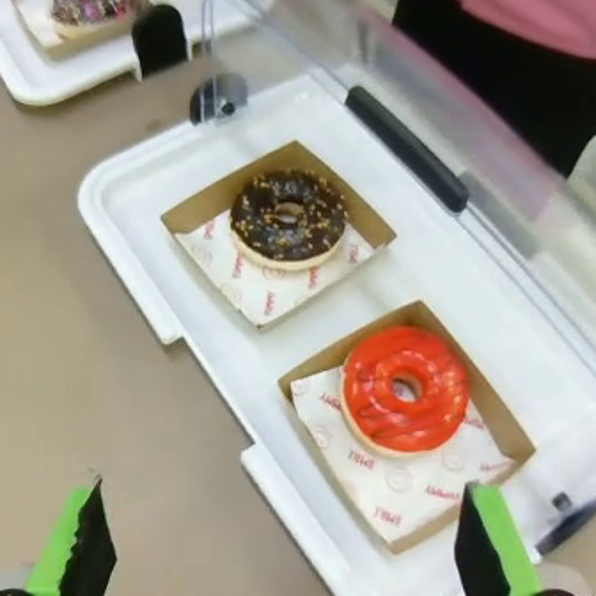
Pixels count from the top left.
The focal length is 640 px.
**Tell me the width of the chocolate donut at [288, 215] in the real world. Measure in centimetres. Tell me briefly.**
About 9.1 centimetres.

